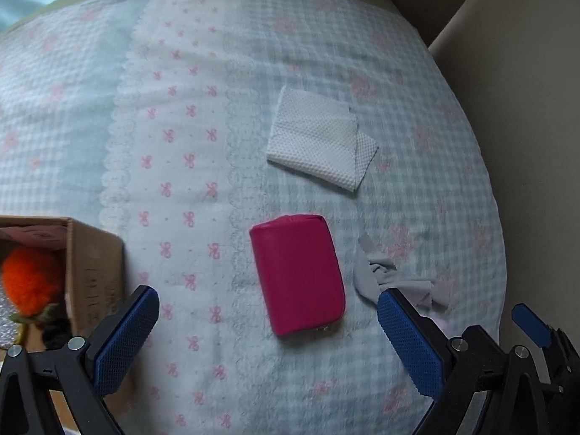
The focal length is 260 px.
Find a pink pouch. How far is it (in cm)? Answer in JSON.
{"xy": [293, 248], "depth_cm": 21.4}
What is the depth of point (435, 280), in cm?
25.3
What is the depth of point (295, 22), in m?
0.321
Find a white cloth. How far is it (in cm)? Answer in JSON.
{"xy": [316, 138], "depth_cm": 27.1}
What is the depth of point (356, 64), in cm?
31.5
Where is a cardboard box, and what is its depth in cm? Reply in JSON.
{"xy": [92, 254], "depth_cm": 16.3}
